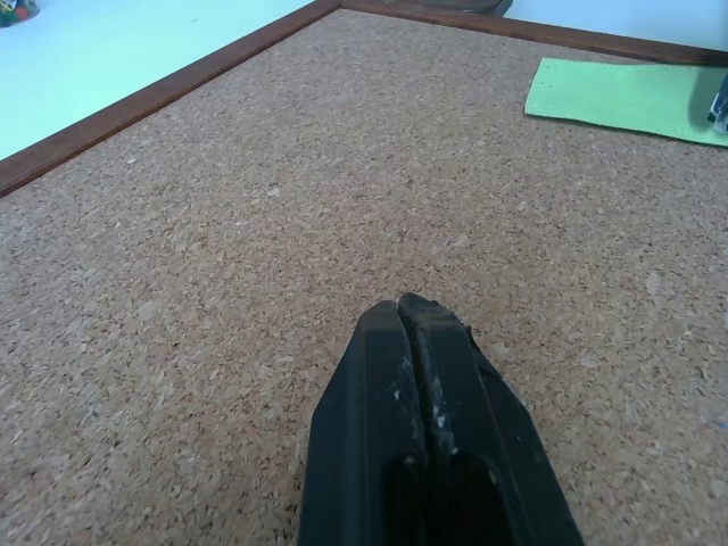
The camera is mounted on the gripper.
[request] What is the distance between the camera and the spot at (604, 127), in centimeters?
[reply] 16.2 cm
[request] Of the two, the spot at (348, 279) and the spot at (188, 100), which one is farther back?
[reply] The spot at (188, 100)
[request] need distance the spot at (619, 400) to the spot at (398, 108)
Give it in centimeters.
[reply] 13.2 cm
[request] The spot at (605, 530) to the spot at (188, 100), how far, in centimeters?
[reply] 20.2 cm
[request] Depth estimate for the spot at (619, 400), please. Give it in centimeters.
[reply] 9.2 cm
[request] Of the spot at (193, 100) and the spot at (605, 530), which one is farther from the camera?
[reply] The spot at (193, 100)
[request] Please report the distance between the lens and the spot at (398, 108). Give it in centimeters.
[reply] 17.6 cm
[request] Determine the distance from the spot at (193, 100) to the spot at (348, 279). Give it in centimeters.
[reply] 12.5 cm
